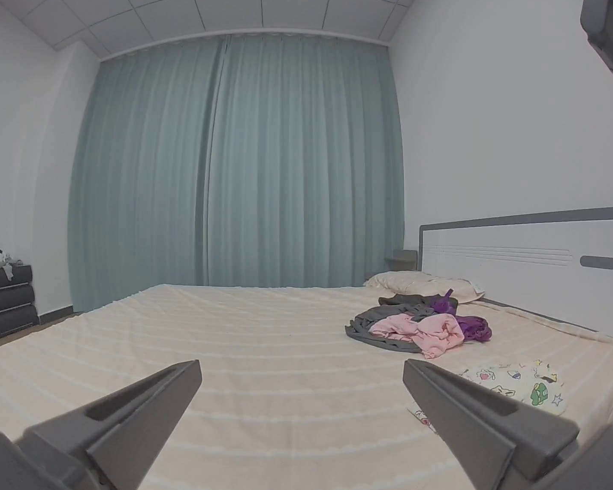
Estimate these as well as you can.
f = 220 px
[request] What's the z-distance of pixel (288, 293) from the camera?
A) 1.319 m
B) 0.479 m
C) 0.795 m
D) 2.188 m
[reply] A)
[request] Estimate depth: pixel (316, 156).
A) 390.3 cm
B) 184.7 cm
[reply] B)
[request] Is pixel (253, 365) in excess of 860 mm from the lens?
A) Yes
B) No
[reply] B)
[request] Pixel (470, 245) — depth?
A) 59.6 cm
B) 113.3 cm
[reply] B)
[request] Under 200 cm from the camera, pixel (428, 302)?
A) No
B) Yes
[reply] B)
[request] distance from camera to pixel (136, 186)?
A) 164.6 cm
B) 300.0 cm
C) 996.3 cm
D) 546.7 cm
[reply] A)
